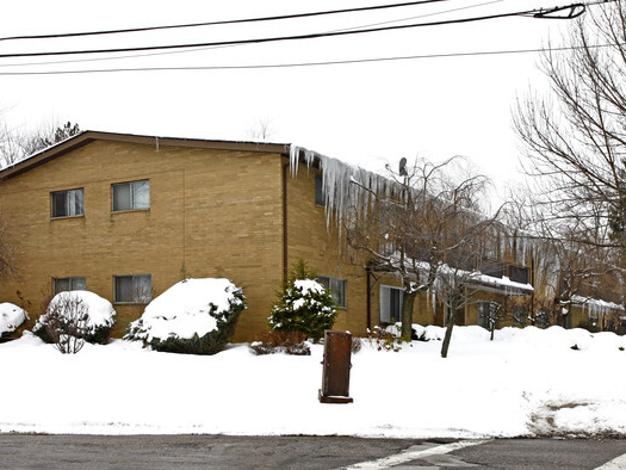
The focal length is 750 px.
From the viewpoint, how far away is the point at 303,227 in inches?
785

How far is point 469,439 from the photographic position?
29.4 feet

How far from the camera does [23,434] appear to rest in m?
9.42

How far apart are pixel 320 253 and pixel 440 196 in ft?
12.0

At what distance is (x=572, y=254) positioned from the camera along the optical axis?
29746 mm

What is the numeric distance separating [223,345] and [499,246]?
29.6 feet

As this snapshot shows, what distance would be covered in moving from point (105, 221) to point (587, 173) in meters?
13.3

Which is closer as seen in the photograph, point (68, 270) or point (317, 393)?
point (317, 393)

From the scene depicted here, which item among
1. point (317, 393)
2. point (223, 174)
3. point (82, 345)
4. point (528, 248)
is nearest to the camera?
point (317, 393)

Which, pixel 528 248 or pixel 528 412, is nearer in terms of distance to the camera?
pixel 528 412

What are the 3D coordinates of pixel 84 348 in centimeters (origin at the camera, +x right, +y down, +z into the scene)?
(-533, 265, 1726)

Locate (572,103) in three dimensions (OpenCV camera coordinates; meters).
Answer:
(5.81, -2.94, 16.83)

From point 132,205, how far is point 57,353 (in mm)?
6481

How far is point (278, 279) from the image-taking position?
18938 millimetres

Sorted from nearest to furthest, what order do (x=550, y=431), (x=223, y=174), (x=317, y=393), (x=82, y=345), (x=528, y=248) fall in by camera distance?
(x=550, y=431), (x=317, y=393), (x=82, y=345), (x=223, y=174), (x=528, y=248)

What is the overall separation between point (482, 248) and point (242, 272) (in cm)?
652

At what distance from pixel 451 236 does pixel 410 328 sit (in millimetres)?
4197

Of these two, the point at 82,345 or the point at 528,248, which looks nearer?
the point at 82,345

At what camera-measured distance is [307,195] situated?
20220 mm

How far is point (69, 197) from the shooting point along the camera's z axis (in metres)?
22.8

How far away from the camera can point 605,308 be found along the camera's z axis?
151 feet

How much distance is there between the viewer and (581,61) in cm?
1663

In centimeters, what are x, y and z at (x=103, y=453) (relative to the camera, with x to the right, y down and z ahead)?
(-217, 227, 769)
